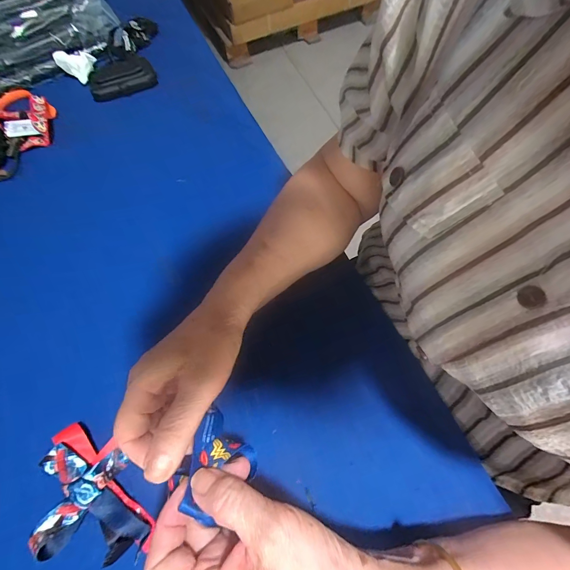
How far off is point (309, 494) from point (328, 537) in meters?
0.087

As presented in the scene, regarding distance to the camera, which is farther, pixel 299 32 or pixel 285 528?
pixel 299 32

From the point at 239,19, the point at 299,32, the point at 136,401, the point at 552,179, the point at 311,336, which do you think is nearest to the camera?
the point at 552,179

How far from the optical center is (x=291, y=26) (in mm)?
1959

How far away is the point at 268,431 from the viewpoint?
298 mm

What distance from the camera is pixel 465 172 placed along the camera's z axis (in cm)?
17.6

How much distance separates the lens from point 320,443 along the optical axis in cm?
29.5

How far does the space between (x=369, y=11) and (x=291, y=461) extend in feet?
9.396

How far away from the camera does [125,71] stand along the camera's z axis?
53.6 cm

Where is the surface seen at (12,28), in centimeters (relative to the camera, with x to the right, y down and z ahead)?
(-45.9, -43.2, 52.6)

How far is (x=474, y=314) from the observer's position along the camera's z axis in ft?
0.616

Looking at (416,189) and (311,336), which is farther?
(311,336)

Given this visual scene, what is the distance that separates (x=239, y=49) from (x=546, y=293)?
236.1 cm

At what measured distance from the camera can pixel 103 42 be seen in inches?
22.82

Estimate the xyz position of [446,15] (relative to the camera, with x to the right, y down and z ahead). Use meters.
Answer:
(0.090, -0.151, 0.175)

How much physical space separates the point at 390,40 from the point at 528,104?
10.0 cm

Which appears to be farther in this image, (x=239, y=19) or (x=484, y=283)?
(x=239, y=19)

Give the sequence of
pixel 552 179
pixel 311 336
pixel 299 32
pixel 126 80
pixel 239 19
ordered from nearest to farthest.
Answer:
pixel 552 179 → pixel 311 336 → pixel 126 80 → pixel 239 19 → pixel 299 32

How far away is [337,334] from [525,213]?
22.3 cm

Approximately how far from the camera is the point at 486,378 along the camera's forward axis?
18.3cm

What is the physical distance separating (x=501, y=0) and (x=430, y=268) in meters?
0.139

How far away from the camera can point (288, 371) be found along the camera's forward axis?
33.1 cm

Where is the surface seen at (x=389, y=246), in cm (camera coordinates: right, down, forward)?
(7.7, -2.8, 22.8)
